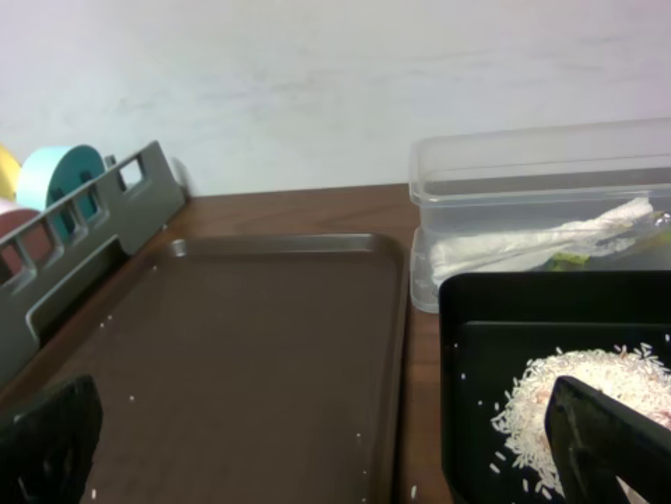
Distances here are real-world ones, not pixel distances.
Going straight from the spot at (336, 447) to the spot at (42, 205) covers 389 mm.
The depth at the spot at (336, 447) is 280 mm.
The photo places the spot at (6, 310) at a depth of 373 mm.
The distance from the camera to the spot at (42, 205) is 455 mm.
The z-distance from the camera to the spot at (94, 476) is 282 mm.
